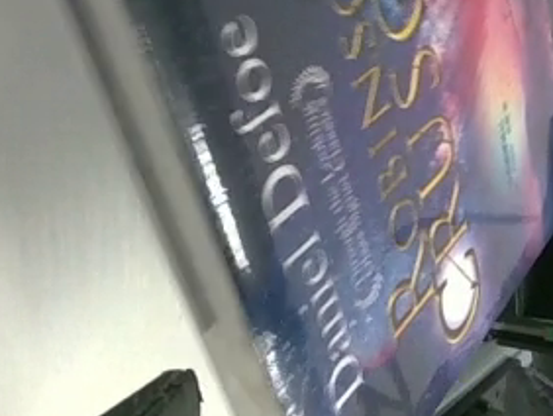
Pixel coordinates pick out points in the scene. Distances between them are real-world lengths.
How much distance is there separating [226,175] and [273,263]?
0.066 feet

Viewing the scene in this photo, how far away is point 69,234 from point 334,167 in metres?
0.12

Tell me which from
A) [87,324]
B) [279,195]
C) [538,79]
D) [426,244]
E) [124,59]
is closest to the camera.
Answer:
[124,59]

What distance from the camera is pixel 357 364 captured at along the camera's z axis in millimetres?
165

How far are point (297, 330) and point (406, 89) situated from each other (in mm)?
62

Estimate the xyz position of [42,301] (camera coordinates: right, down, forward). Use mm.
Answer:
(-71, 29, 239)

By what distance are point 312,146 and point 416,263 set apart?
0.05 m

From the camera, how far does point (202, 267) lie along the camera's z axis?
13.8 cm

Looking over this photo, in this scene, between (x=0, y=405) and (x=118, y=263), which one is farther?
(x=118, y=263)

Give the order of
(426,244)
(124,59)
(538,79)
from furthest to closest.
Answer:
1. (538,79)
2. (426,244)
3. (124,59)

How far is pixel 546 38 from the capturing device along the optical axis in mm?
237

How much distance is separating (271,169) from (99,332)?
0.14m

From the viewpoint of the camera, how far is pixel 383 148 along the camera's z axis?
168mm

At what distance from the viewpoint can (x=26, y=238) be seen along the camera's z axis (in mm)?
230

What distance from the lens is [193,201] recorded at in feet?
0.43

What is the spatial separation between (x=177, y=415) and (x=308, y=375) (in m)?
0.03

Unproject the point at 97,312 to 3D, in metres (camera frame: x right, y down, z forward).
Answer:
(-0.059, 0.035, 0.258)

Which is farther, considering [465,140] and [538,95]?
[538,95]

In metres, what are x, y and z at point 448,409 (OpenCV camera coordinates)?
(0.126, 0.147, 0.542)

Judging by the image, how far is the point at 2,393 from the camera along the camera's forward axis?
236 mm

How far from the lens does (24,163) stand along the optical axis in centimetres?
22.4

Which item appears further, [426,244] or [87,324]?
[87,324]

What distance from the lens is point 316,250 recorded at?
0.498ft
